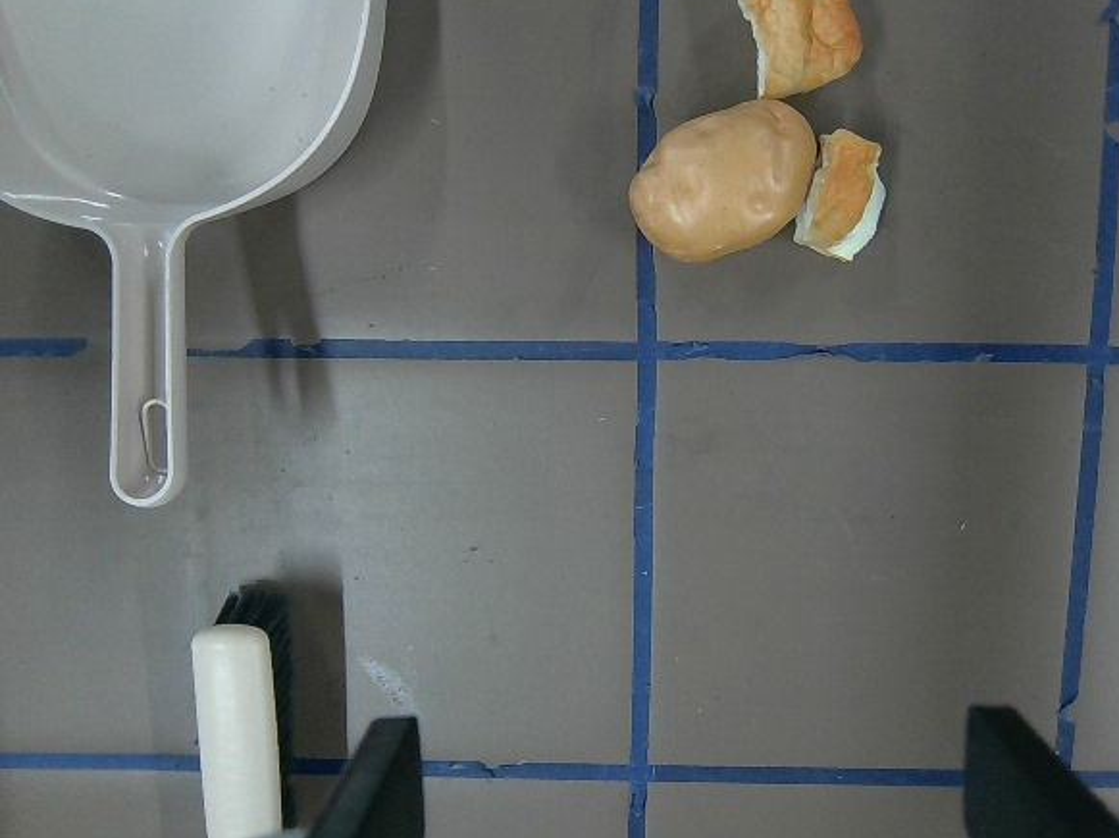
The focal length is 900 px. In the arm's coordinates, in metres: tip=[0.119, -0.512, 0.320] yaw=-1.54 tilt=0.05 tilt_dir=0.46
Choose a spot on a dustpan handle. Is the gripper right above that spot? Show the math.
Dustpan handle: pixel (147, 255)
Where the gripper would land: (657, 477)
Gap right in the picture ≈ -0.232 m
Gap up in the picture ≈ 0.117 m
Picture right, in the arm's axes = (cos(yaw), sin(yaw)) = (cos(-1.54), sin(-1.54)) = (0.031, -1.000)
Picture up, in the arm's axes = (-sin(yaw), cos(yaw)) = (1.000, 0.031)
Move = gap right × picture right + gap up × picture up = -0.232 × (0.031, -1.000) + 0.117 × (1.000, 0.031) = (0.110, 0.236) m
Goal = tip + move = (0.119, -0.512) + (0.110, 0.236) = (0.229, -0.276) m
Distance to move = √(0.110² + 0.236²) = 0.260 m
Lined up (within 0.02 m)? 0.260 ≥ 0.02, so no
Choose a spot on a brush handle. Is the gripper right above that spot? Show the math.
Brush handle: pixel (234, 675)
Where the gripper would land: (657, 477)
Gap right in the picture ≈ -0.213 m
Gap up in the picture ≈ -0.088 m
Picture right, in the arm's axes = (cos(yaw), sin(yaw)) = (cos(-1.54), sin(-1.54)) = (0.031, -1.000)
Picture up, in the arm's axes = (-sin(yaw), cos(yaw)) = (1.000, 0.031)
Move = gap right × picture right + gap up × picture up = -0.213 × (0.031, -1.000) + (-0.088) × (1.000, 0.031) = (-0.095, 0.210) m
Goal = tip + move = (0.119, -0.512) + (-0.095, 0.210) = (0.024, -0.302) m
Distance to move = √((-0.095)² + 0.210²) = 0.230 m
Lined up (within 0.02 m)? 0.230 ≥ 0.02, so no
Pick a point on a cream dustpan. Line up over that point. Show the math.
Cream dustpan: pixel (185, 83)
Where the gripper would land: (657, 477)
Gap right in the picture ≈ -0.241 m
Gap up in the picture ≈ 0.212 m
Picture right, in the arm's axes = (cos(yaw), sin(yaw)) = (cos(-1.54), sin(-1.54)) = (0.031, -1.000)
Picture up, in the arm's axes = (-sin(yaw), cos(yaw)) = (1.000, 0.031)
Move = gap right × picture right + gap up × picture up = -0.241 × (0.031, -1.000) + 0.212 × (1.000, 0.031) = (0.205, 0.248) m
Goal = tip + move = (0.119, -0.512) + (0.205, 0.248) = (0.324, -0.264) m
Distance to move = √(0.205² + 0.248²) = 0.322 m
Already lined up (within 0.02 m)? 0.322 ≥ 0.02, so no
